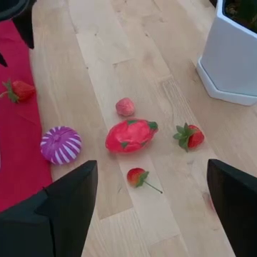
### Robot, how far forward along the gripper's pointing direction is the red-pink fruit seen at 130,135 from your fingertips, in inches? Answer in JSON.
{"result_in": 7.7}

